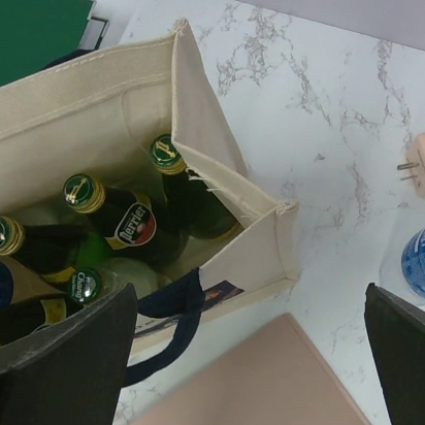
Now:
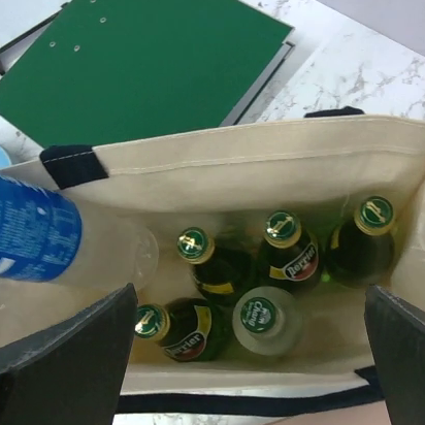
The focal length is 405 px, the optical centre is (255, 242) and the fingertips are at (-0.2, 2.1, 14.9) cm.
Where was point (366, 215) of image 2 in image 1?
[156, 155]
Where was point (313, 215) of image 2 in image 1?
[134, 177]
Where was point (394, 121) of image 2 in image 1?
[123, 50]
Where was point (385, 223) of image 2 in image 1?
[176, 157]
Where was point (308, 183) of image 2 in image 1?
[88, 141]
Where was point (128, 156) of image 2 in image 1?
out of view
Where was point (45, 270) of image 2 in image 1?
out of view
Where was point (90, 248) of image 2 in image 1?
out of view
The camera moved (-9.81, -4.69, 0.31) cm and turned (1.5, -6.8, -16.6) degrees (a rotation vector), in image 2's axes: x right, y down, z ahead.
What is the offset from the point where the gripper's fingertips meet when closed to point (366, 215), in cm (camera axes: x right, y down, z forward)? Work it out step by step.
Same point in image 1: (156, 155)
Lens distortion: small
With the camera's turn undone = (156, 155) rotated by (-1.5, 6.8, 16.6) degrees = (232, 150)
Parallax in x = 232 - 366 = -134 px
Pixels from centre = 232 - 255 = -23 px
Depth = (focal length * move right - pixels from centre * move ahead) / parallax = (405 * (-9.81) - (-23) * 0.31) / (-134) = (-3973.05 - (-7.13)) / (-134) = -3965.92 / (-134) = 29.6 cm
Right of the camera = (x - centre x) * depth / focal length = (366 - 255) * 29.6 / 405 = 8.1 cm
Down from the camera = (y - centre y) * depth / focal length = (215 - 242) * 29.6 / 405 = -2.0 cm
From the fingertips = (right, down, depth) - fingertips = (8.1, -2.0, 29.6) - (-0.2, 2.1, 14.9) = (8.3, -4.1, 14.7) cm
Between the fingers? no
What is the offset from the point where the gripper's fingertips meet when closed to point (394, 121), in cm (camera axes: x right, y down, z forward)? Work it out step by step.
Same point in image 1: (123, 50)
Lens distortion: small
With the camera's turn undone = (123, 50) rotated by (-1.5, 6.8, 16.6) degrees = (231, 45)
Parallax in x = 231 - 394 = -163 px
Pixels from centre = 231 - 255 = -24 px
Depth = (focal length * move right - pixels from centre * move ahead) / parallax = (405 * (-9.81) - (-24) * 0.31) / (-163) = (-3973.05 - (-7.44)) / (-163) = -3965.61 / (-163) = 24.3 cm
Right of the camera = (x - centre x) * depth / focal length = (394 - 255) * 24.3 / 405 = 8.3 cm
Down from the camera = (y - centre y) * depth / focal length = (121 - 242) * 24.3 / 405 = -7.3 cm
From the fingertips = (right, down, depth) - fingertips = (8.3, -7.3, 24.3) - (-0.2, 2.1, 14.9) = (8.5, -9.4, 9.4) cm
Between the fingers? no
